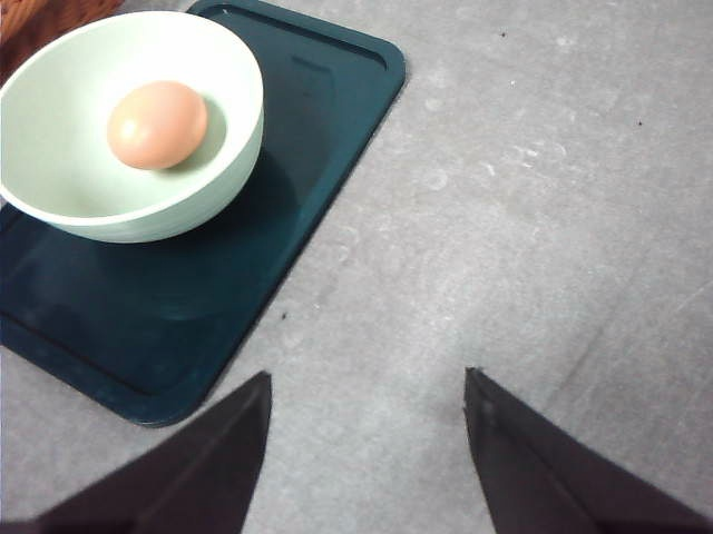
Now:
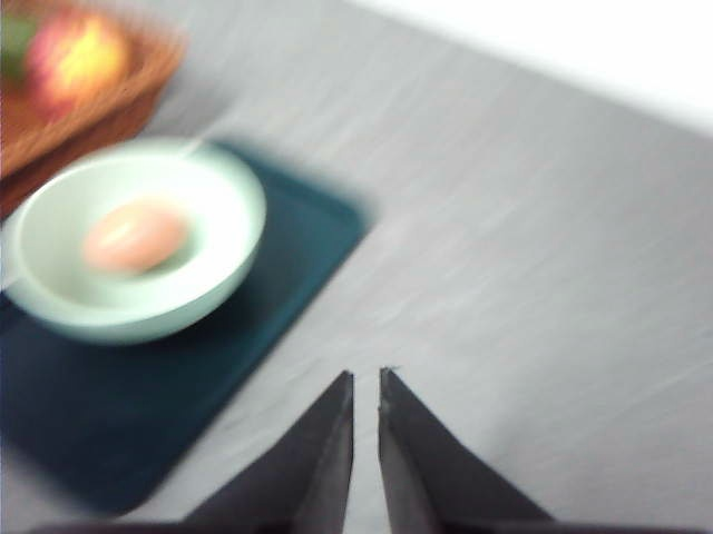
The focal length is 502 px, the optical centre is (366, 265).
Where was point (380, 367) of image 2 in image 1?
[441, 233]
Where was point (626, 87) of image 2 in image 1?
out of view
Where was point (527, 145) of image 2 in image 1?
out of view
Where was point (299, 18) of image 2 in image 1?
out of view
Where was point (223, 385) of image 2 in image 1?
[270, 272]
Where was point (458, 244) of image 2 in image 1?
[521, 76]
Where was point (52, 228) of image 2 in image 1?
[52, 122]
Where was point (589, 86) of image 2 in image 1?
out of view
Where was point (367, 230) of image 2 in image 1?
[408, 76]
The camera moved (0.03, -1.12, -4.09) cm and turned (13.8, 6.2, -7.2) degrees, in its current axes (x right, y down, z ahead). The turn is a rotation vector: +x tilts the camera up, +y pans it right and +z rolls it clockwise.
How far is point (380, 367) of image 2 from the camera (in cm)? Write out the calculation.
Match in image 1: (441, 233)
Lens distortion: small
With the camera's turn undone = (441, 233) rotated by (-13.8, -6.2, 7.2) degrees = (383, 361)
Disparity in y = 361 - 367 = -6 px, too small to triangulate
Estimated depth ≈ 31.4 cm
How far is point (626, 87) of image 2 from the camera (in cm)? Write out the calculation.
Match in image 1: out of view, so can't triangulate
Estimated depth ≈ 56.0 cm
